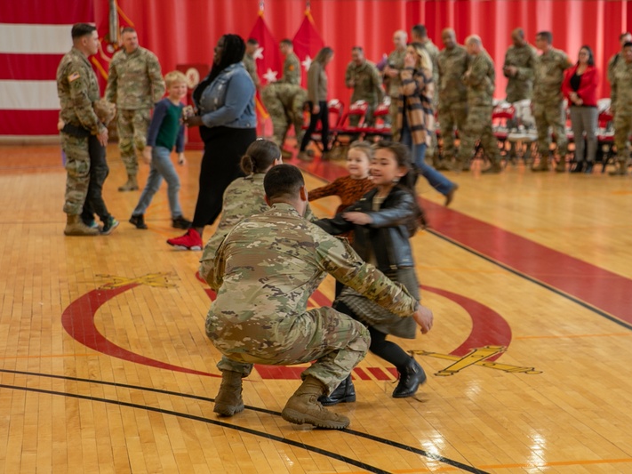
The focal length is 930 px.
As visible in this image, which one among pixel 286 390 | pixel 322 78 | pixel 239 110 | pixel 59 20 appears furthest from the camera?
pixel 59 20

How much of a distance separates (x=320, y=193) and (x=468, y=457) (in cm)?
153

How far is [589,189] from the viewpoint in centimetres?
1095

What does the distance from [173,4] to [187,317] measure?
11996 mm

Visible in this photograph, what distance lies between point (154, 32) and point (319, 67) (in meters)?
4.23

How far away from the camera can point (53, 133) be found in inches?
650

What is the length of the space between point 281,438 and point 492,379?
1247 mm

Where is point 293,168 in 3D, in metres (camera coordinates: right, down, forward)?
(-0.09, -0.27, 3.69)

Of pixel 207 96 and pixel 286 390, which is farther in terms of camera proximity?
pixel 207 96

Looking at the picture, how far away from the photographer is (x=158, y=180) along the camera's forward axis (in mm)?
8299

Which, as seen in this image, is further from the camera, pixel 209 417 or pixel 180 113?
pixel 180 113

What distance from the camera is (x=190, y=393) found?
4.20 meters

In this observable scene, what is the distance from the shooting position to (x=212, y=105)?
6755mm

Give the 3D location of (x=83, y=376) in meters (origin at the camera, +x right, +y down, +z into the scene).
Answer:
(-1.10, 0.66, 4.39)

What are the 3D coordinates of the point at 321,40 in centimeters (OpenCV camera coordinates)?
(9, -348, 1650)

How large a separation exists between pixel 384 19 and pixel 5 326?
45.3 feet

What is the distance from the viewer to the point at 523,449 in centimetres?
359

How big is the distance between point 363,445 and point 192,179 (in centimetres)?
861

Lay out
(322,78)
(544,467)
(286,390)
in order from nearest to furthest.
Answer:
(544,467), (286,390), (322,78)

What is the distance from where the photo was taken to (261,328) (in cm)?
346

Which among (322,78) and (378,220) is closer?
(378,220)

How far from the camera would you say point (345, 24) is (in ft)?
57.9

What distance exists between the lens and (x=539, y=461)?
3464 mm
